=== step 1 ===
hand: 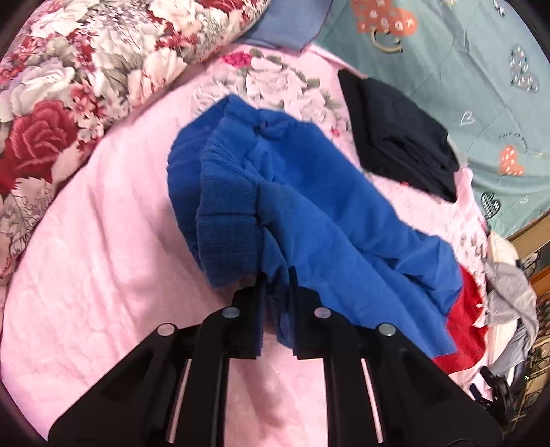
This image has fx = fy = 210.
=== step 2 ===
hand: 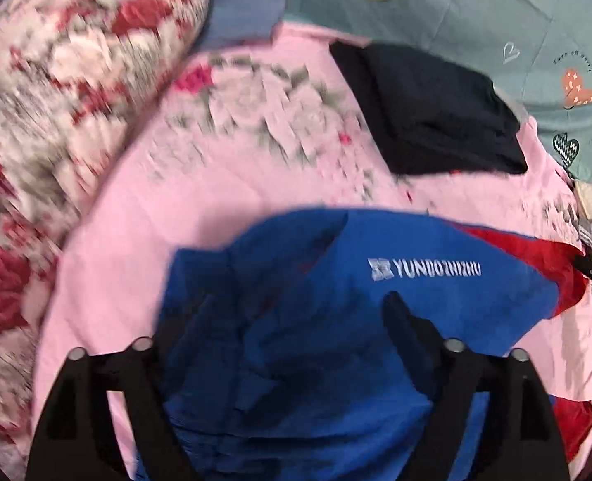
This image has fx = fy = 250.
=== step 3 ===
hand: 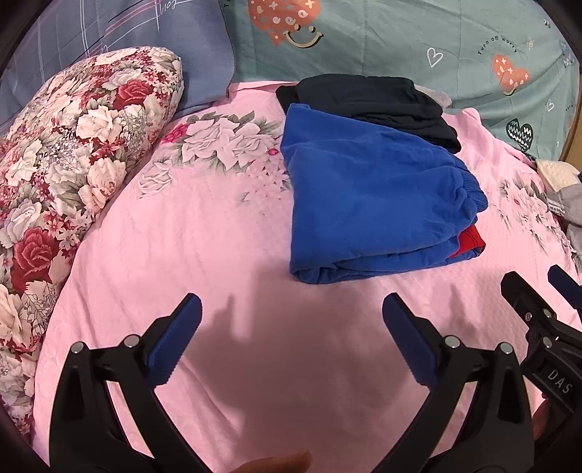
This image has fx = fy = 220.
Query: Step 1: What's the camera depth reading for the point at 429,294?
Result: About 188 millimeters
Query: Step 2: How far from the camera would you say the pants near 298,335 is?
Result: About 148 millimeters
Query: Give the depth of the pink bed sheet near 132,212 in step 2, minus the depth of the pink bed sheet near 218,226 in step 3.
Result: -41 millimeters
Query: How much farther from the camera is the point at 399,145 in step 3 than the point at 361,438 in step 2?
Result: 87 millimeters
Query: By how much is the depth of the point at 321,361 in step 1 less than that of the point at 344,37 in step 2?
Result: 149 millimeters
